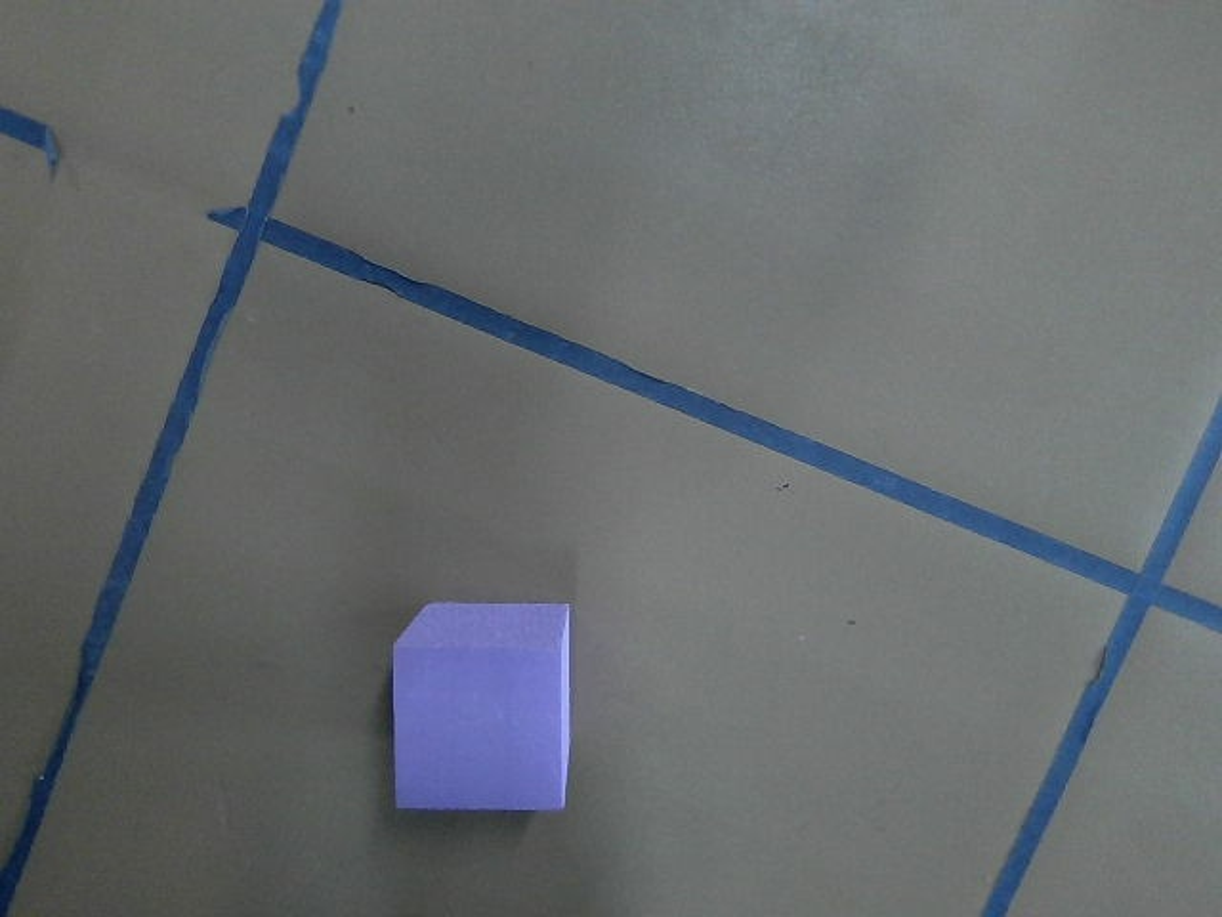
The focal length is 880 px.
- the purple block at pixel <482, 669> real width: 6.1 cm
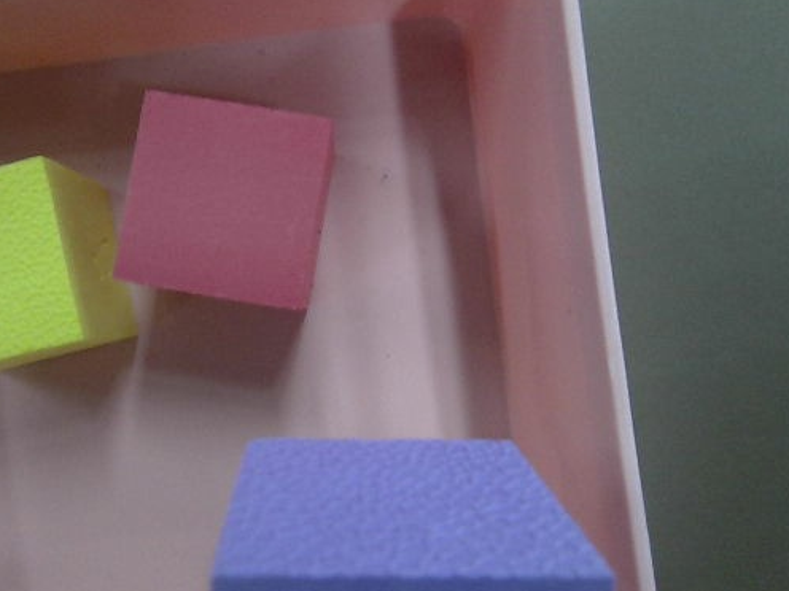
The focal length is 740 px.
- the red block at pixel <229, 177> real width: 6.2 cm
